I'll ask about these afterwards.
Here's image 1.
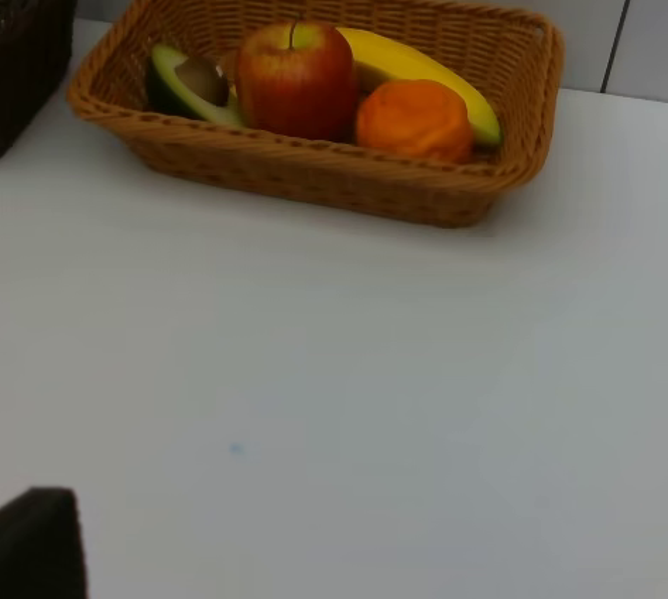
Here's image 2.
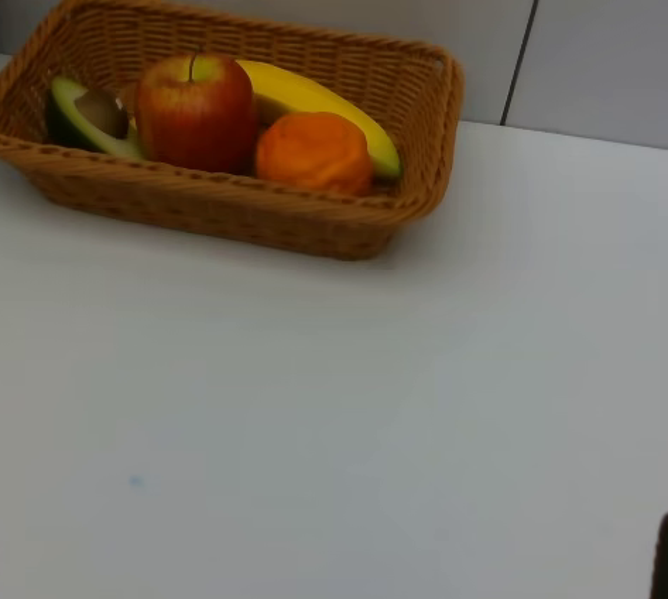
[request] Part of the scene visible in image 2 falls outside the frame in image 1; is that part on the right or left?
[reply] Right
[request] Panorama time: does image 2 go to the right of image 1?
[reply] Yes
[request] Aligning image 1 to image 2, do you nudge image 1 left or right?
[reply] Left
